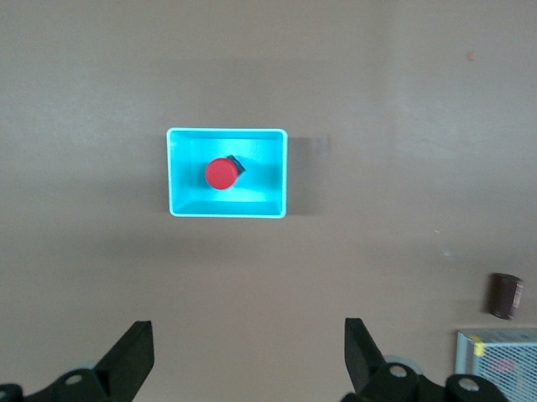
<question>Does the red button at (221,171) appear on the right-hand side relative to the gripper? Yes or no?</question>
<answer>no</answer>
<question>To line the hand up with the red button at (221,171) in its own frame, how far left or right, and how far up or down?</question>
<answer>left: 49 millimeters, up: 82 millimeters</answer>
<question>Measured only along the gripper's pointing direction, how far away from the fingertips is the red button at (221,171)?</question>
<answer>approx. 230 millimeters</answer>
